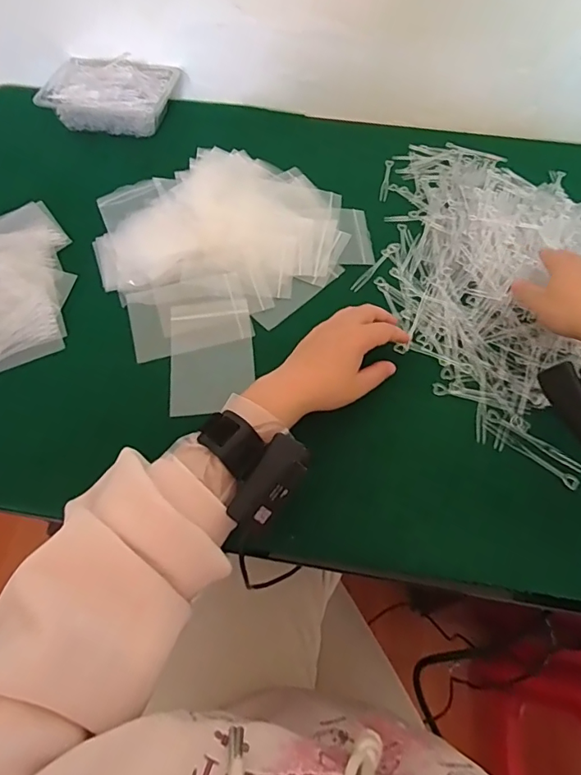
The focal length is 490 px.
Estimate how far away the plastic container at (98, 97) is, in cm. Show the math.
Edge pixels: (40, 87), (168, 102)
True span ≈ 18.8 cm
Span in pixels = √((168 − 40)² + (102 − 87)²) = 129 px
Distance = focal length × true span ÷ span in pixels = 490 × 18.8 ÷ 129 = 71.4 cm
